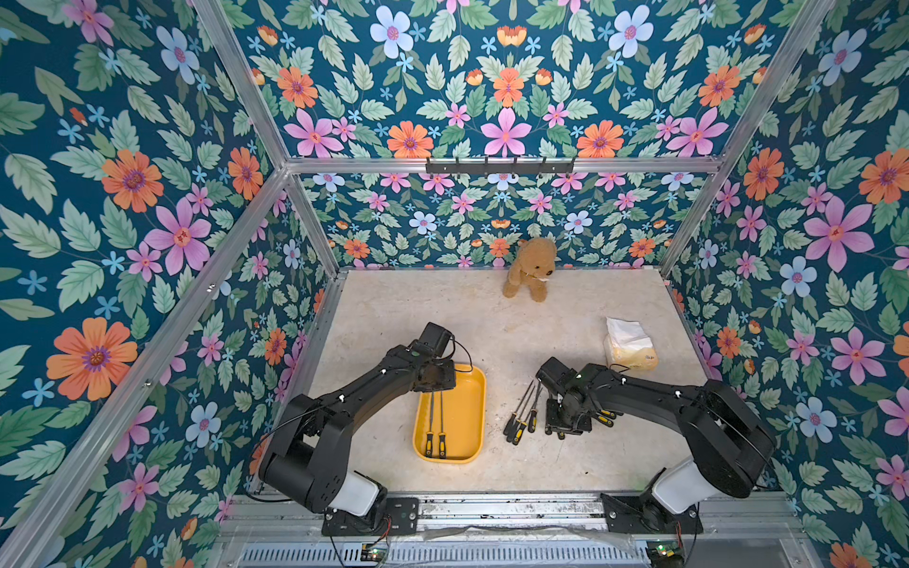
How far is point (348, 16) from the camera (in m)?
0.709
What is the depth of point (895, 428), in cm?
58.2
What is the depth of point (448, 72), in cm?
78.4
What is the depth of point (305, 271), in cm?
111.6
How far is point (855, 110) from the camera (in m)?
0.637
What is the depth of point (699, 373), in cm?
98.3
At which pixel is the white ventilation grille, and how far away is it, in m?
(252, 555), 0.714 m
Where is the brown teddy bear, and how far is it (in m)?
(533, 266), 1.018 m
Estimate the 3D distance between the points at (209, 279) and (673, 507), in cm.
96.9
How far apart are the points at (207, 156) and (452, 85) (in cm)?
54.6
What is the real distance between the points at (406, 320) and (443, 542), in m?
0.602
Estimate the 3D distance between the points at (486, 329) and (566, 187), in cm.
48.8
